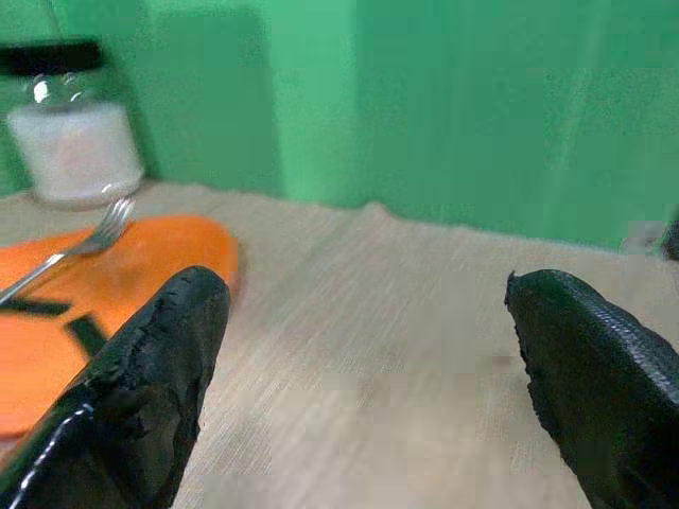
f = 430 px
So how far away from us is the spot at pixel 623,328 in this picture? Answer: Approximately 7cm.
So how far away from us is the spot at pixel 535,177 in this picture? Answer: Approximately 31cm.
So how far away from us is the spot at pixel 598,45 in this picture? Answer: Approximately 26cm.
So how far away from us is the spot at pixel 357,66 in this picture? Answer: Approximately 33cm.
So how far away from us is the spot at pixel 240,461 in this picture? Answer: Approximately 19cm.
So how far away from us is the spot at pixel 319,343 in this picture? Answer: Approximately 25cm.
